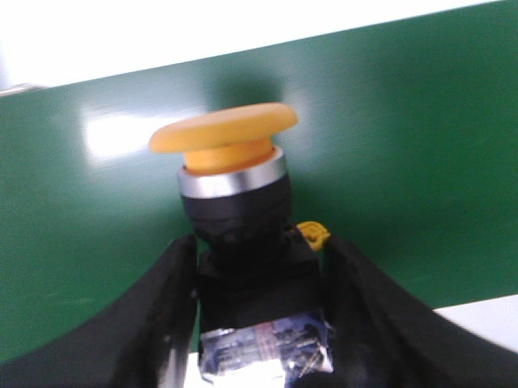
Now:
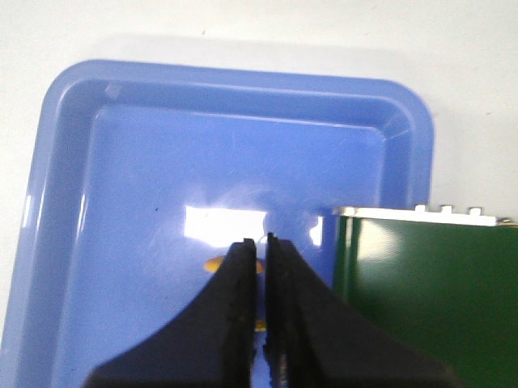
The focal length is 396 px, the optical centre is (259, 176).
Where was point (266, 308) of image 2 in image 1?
on the gripper
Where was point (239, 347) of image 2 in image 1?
on the gripper
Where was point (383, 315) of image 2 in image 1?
out of view
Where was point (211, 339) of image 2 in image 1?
on the gripper
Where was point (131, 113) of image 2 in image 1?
out of view
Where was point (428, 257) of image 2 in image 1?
out of view
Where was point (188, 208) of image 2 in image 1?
out of view
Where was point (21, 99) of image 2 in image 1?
out of view
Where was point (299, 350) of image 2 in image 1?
on the gripper
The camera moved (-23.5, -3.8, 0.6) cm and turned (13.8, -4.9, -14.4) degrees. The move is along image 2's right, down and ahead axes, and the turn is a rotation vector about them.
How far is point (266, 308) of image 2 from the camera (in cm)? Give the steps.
Same point in image 1: it moves with the camera, so can't triangulate
Estimated depth ≈ 11.6 cm
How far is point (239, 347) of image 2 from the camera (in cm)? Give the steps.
Same point in image 1: it moves with the camera, so can't triangulate
Estimated depth ≈ 7.1 cm
